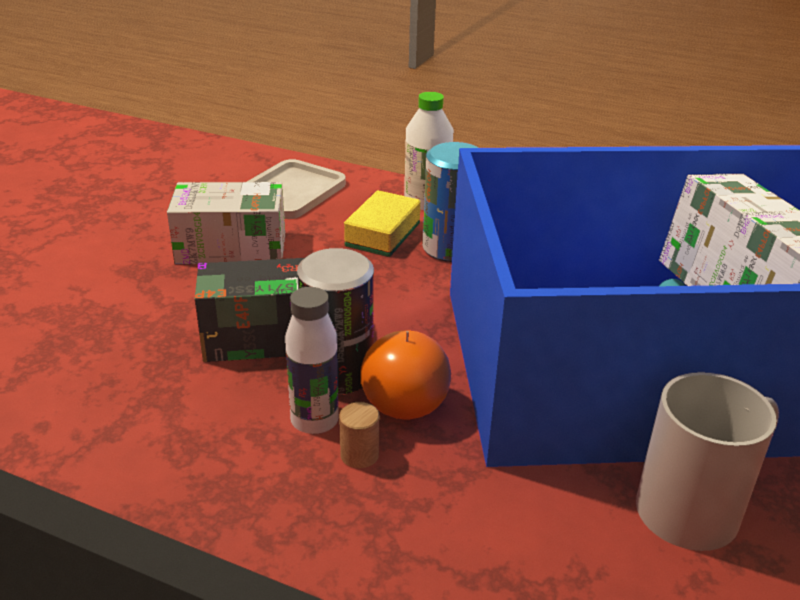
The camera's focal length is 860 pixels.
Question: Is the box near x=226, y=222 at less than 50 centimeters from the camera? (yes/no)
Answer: No

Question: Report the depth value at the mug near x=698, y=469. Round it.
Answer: 61 centimeters

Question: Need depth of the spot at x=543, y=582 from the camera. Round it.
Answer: 62 centimeters

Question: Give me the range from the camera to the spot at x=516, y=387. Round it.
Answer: 67 centimeters

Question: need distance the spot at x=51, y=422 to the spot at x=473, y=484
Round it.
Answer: 37 centimeters

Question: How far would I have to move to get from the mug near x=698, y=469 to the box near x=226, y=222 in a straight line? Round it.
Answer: 56 centimeters

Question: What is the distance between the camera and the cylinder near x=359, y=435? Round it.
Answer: 69 centimeters

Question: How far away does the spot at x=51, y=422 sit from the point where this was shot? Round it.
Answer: 75 centimeters

